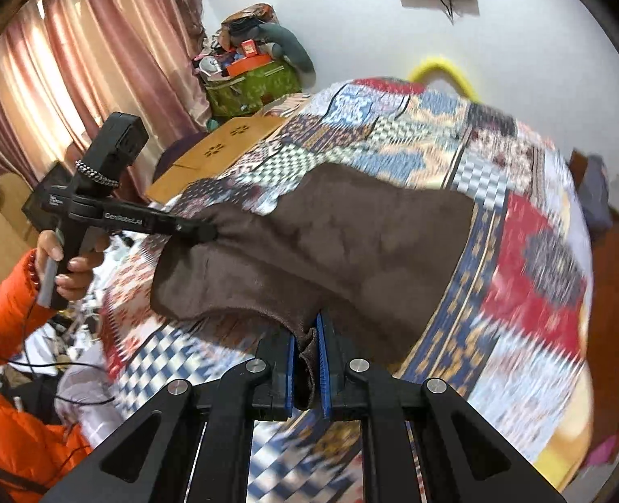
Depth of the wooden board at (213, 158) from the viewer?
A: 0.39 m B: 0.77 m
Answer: B
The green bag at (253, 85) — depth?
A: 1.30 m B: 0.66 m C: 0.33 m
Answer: A
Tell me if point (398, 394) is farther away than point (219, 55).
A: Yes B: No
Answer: B
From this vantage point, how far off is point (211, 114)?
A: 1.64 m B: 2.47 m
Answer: A
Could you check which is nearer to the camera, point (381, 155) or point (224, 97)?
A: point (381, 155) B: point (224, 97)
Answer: A
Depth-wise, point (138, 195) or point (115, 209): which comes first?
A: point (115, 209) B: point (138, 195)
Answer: A
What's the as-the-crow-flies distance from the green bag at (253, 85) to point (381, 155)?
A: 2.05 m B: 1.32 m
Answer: B
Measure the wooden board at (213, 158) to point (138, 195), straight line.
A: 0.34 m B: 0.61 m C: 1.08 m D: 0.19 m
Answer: C
